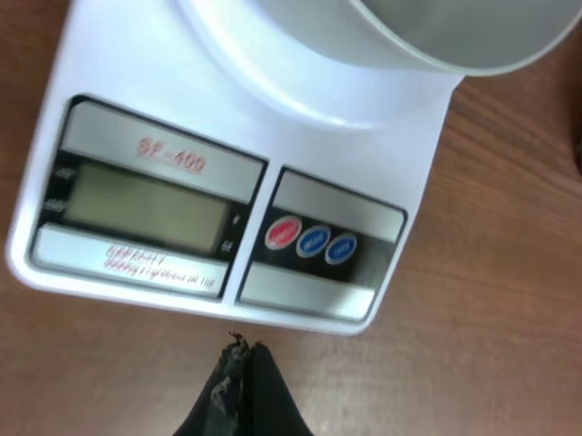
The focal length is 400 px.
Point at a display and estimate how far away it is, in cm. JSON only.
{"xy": [123, 202], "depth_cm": 13.2}
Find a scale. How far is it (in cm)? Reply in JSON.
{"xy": [222, 190], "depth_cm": 14.4}
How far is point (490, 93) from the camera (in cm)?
22.5
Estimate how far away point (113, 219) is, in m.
0.132
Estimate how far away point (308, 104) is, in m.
0.134
